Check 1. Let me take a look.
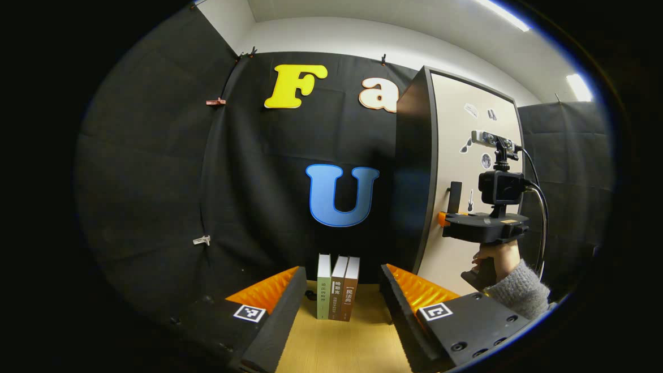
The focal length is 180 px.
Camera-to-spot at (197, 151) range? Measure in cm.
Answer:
60.6 cm
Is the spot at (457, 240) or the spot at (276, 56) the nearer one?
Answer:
the spot at (457, 240)
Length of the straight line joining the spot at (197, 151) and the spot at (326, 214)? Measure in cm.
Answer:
66.1 cm
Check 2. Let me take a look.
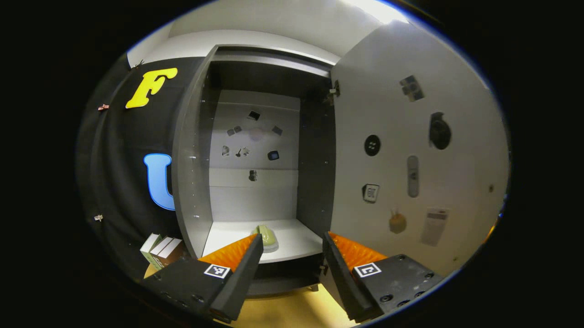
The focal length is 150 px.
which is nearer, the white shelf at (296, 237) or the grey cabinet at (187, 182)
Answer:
the grey cabinet
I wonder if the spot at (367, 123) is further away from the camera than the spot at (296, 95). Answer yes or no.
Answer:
no
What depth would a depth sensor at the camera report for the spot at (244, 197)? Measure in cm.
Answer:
53.5 cm
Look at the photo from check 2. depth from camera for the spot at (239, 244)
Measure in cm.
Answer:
11.6 cm
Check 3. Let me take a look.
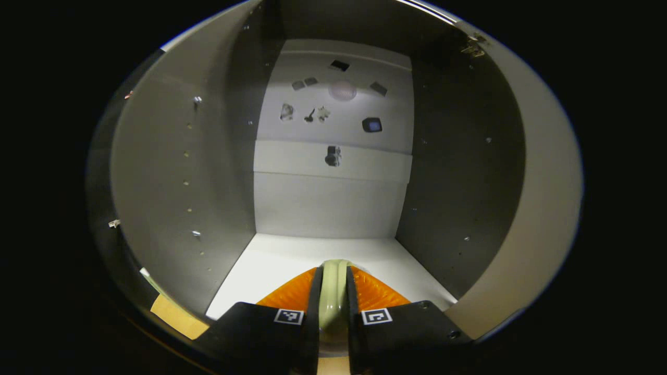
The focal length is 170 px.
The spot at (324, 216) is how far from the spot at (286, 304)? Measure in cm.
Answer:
29.8 cm
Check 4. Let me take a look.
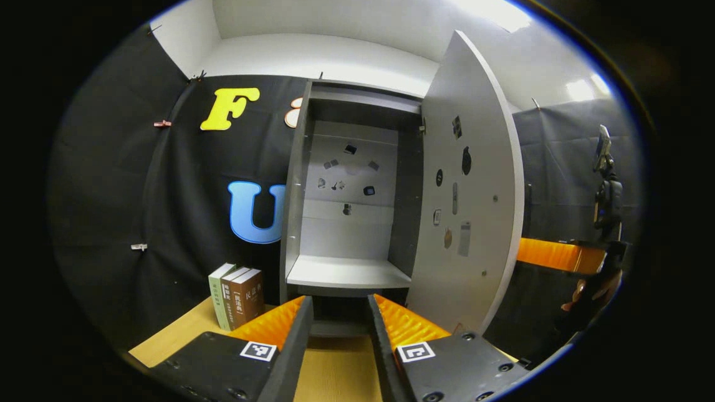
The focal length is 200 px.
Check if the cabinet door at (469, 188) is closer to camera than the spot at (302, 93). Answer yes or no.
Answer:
yes
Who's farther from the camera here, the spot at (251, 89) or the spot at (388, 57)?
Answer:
the spot at (388, 57)
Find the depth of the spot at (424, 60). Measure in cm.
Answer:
111.0 cm
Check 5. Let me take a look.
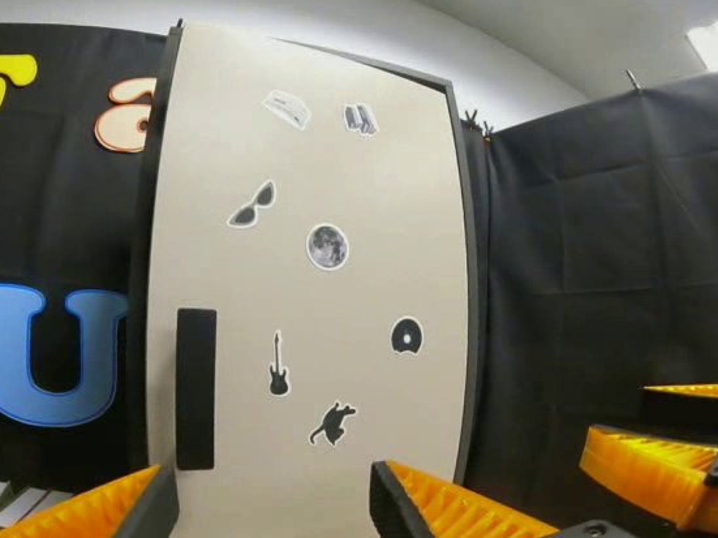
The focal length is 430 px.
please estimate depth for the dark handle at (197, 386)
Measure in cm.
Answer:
32.6 cm
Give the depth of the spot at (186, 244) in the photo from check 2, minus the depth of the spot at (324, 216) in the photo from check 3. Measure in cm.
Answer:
-16.2 cm
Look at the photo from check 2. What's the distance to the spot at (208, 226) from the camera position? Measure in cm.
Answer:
39.2 cm
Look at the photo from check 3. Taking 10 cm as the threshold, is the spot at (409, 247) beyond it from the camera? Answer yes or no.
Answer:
yes
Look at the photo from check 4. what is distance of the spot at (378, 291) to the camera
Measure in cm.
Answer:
71.4 cm
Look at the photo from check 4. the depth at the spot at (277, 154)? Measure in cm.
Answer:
85.6 cm
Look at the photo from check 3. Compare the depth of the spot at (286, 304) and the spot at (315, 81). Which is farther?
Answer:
the spot at (315, 81)
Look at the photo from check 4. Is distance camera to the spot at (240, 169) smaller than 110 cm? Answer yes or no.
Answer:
yes
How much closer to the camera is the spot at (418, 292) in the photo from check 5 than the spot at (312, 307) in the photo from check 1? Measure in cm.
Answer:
8.7 cm
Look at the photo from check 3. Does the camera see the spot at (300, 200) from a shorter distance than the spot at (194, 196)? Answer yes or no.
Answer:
no
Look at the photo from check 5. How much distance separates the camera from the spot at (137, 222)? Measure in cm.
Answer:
34.6 cm
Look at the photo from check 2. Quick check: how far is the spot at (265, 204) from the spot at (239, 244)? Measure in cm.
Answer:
46.0 cm
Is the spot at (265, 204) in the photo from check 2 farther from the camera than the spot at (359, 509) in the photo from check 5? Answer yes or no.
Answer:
yes
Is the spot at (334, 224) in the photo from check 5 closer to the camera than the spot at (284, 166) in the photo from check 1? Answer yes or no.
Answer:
yes
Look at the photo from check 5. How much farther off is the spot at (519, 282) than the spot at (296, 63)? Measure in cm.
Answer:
75.9 cm
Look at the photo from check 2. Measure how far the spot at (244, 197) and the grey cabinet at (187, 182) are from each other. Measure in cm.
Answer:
29.9 cm
